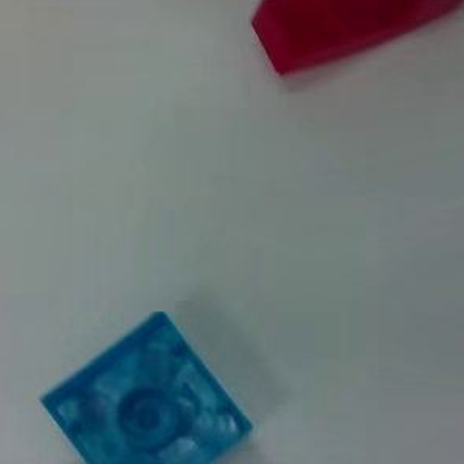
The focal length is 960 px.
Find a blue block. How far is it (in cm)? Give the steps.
Position in the image: (145, 413)
Endpoints: (86, 461), (205, 369)
Apparent span = √((205 − 86)² + (461 − 369)²) = 150 px
Actual span ≈ 3.0 cm
Distance = focal length × actual span / apparent span = 960 × 3.0 / 150 = 19.2 cm
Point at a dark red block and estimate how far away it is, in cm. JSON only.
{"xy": [313, 24], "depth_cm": 21.1}
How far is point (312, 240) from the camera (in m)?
0.209
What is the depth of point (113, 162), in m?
0.215
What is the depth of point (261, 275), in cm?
20.7
